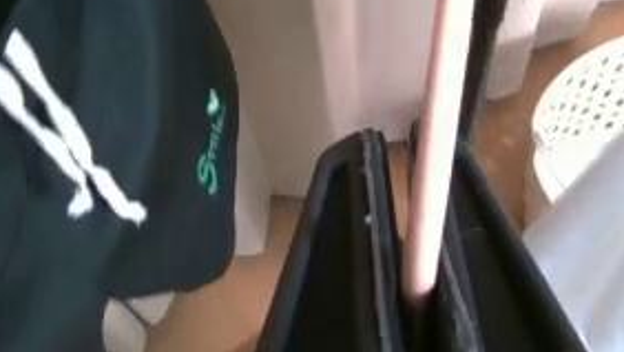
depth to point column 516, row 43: 123 cm
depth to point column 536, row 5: 116 cm
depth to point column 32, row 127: 34 cm
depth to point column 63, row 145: 37 cm
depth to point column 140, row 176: 48 cm
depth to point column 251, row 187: 114 cm
